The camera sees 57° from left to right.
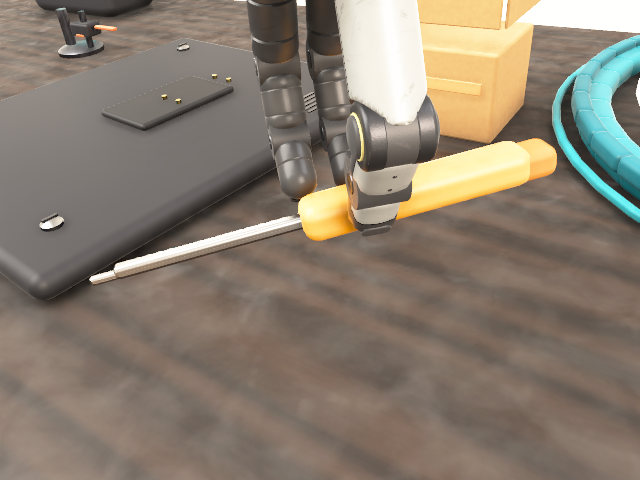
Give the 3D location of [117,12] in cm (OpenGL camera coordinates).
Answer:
(-38.9, 43.8, -112.1)

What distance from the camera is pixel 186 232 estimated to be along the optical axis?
1.592 feet

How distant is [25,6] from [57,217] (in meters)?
1.049

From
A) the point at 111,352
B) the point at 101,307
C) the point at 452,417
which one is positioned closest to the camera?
the point at 452,417

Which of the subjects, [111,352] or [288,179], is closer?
[288,179]

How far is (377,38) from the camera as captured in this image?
0.701 feet

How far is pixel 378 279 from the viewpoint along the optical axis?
416 mm

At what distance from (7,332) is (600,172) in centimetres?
49.2

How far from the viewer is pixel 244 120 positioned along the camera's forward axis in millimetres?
609

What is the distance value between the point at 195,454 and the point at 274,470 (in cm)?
4.4

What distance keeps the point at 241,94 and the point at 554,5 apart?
0.909 metres

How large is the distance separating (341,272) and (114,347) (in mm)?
163

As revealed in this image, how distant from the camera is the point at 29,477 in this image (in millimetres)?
304

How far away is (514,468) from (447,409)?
0.046 meters

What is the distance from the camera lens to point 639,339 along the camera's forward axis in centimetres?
35.2

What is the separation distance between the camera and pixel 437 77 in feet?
1.855

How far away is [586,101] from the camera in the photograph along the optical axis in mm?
566

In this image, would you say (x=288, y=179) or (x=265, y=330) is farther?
(x=265, y=330)

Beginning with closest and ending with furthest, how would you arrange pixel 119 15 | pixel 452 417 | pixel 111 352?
pixel 452 417 < pixel 111 352 < pixel 119 15

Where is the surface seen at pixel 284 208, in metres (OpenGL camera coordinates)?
(-0.031, 0.027, -0.505)

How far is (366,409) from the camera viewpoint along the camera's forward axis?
324mm

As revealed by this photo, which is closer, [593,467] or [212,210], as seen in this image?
[593,467]

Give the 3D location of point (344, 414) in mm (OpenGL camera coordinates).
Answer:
(14, -96, -322)
